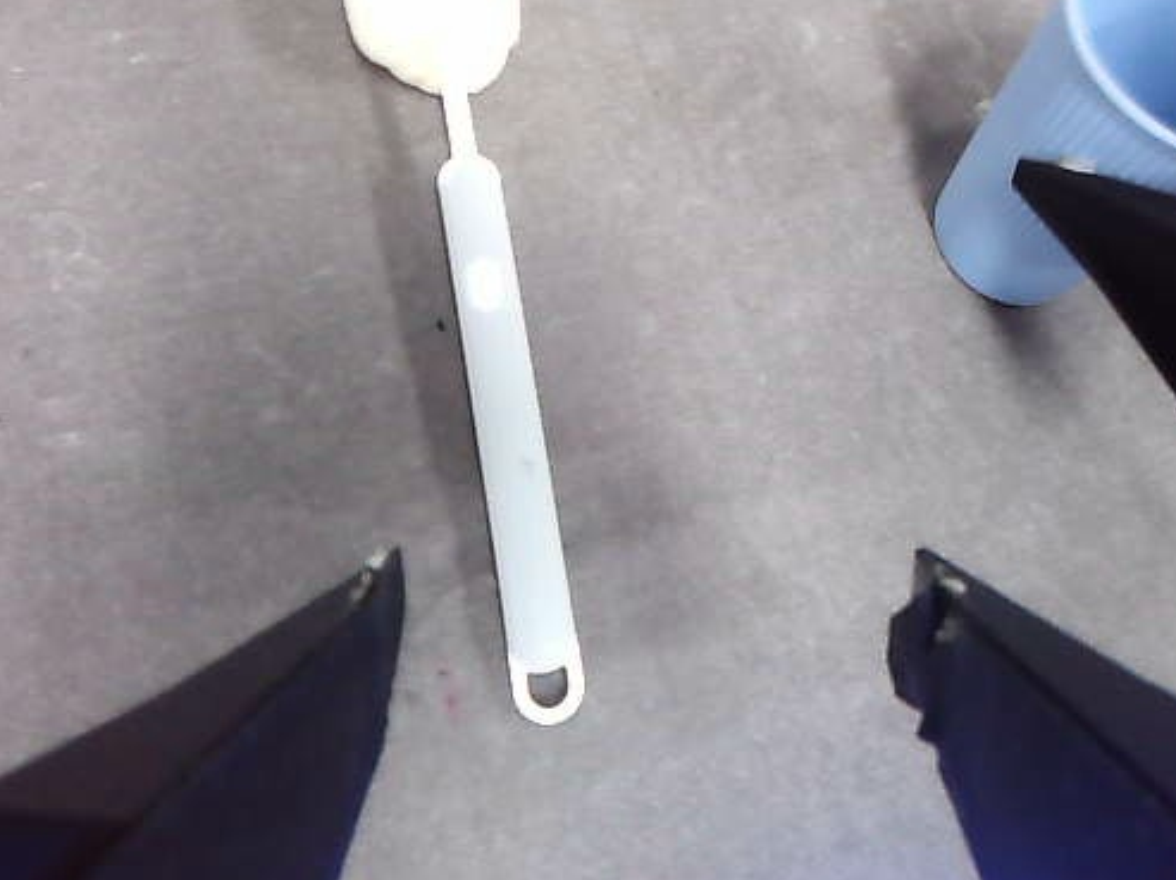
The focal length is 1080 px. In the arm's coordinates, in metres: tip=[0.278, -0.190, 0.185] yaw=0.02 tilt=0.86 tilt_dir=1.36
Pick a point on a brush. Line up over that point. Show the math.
Brush: pixel (490, 308)
Where the gripper would land: (490, 769)
Offset right in the picture ≈ -0.012 m
Offset up in the picture ≈ 0.121 m
Picture right, in the arm's axes = (cos(yaw), sin(yaw)) = (cos(0.02), sin(0.02)) = (1.000, 0.020)
Picture up, in the arm's axes = (-sin(yaw), cos(yaw)) = (-0.020, 1.000)
Move = offset right × picture right + offset up × picture up = -0.012 × (1.000, 0.020) + 0.121 × (-0.020, 1.000) = (-0.014, 0.121) m
Goal = tip + move = (0.278, -0.190) + (-0.014, 0.121) = (0.264, -0.069) m
Distance to move = √((-0.014)² + 0.121²) = 0.122 m
Lined up already (within 0.02 m)? 0.122 ≥ 0.02, so no
